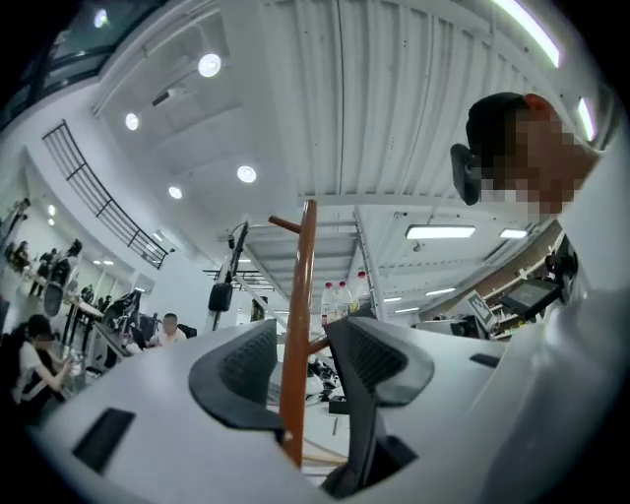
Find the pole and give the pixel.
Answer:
(300, 316)

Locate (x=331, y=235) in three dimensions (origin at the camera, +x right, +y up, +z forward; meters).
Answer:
(0.078, 0.069, 0.704)

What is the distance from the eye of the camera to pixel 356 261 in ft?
2.789

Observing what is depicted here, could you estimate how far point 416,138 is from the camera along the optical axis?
1.113 metres

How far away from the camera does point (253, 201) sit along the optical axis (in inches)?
73.10

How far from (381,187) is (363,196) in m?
0.252

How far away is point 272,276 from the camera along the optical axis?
3.571 ft

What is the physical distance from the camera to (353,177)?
1.560m

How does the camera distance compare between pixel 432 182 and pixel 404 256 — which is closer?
pixel 432 182

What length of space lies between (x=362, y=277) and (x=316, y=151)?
4.372 feet

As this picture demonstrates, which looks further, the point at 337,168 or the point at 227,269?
the point at 337,168

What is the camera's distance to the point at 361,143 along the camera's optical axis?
48.48 inches

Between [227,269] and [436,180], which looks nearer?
[227,269]

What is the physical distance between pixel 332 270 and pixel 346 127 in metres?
1.278

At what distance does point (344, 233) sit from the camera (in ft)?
2.291

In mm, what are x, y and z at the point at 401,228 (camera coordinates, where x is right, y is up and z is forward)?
(1442, 356, 2269)

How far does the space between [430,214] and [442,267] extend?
9.088ft

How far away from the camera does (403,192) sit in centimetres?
168.4
